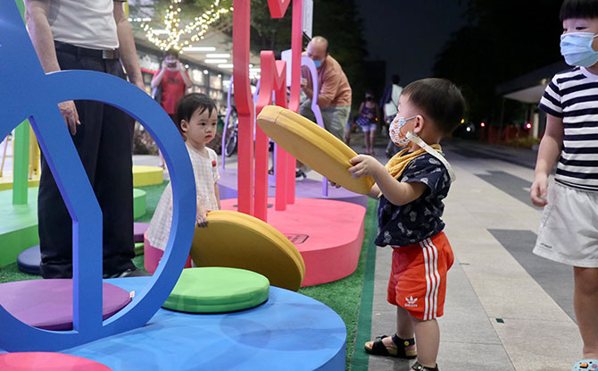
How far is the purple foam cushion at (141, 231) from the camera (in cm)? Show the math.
Endpoints: (141, 222), (141, 242)
True size ≈ 15.5 cm
Apparent size = 242 − 222 = 20 px
Focal length ≈ 530 px
Depth = focal length × true size ÷ apparent size = 530 × 15.5 ÷ 20 = 410.8 cm
